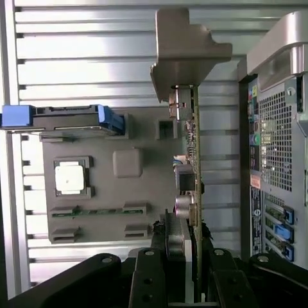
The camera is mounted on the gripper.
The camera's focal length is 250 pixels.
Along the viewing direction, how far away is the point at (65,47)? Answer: 16 in.
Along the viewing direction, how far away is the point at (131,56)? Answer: 16 in.
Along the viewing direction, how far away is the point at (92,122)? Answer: 10 in.
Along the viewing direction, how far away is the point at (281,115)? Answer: 11 in.
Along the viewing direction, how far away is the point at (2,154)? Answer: 16 in.
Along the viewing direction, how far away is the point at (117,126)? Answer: 13 in.
